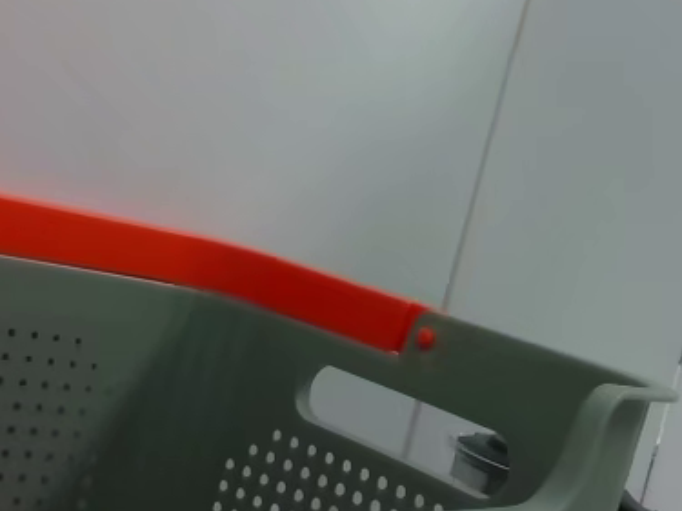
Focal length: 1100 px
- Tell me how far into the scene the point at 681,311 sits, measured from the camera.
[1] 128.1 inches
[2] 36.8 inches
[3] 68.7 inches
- [2]
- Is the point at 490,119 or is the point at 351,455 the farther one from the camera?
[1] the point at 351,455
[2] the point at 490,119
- [2]
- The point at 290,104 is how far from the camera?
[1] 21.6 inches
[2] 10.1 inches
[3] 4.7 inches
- [1]
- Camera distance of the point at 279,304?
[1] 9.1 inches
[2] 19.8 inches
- [2]
